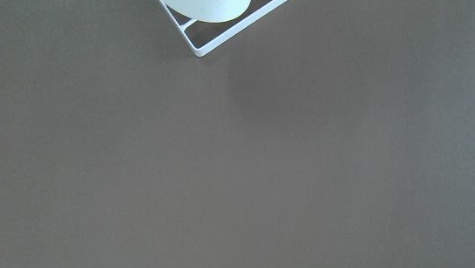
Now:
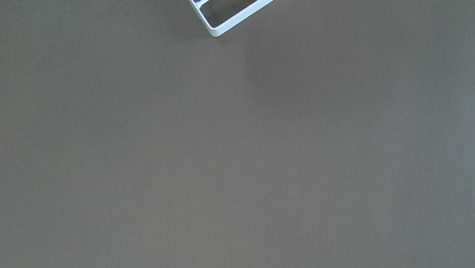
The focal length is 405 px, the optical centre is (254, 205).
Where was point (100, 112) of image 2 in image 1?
[92, 128]
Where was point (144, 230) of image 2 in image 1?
[134, 238]
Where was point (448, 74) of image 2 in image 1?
[417, 88]
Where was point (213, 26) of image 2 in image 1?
[197, 47]
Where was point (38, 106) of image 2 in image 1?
[33, 123]
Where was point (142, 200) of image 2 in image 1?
[132, 210]
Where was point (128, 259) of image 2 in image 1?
[119, 267]
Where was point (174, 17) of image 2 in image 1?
[161, 38]
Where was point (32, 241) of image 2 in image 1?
[27, 251]
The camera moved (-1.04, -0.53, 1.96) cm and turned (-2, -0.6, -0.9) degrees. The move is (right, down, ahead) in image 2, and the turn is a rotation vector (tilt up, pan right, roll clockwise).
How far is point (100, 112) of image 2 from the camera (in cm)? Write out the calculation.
Same point in image 1: (92, 128)
Lens distortion: small
Corrected for the turn = (92, 128) rotated by (2, 0.6, 0.9) degrees = (97, 111)
Disparity in x = 97 - 100 = -3 px, too small to triangulate
Estimated depth ~ 33.8 cm
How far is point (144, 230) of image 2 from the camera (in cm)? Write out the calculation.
Same point in image 1: (134, 238)
Lens distortion: small
Corrected for the turn = (134, 238) rotated by (2, 0.6, 0.9) degrees = (138, 222)
Disparity in y = 222 - 230 = -8 px, too small to triangulate
Estimated depth ~ 33.8 cm
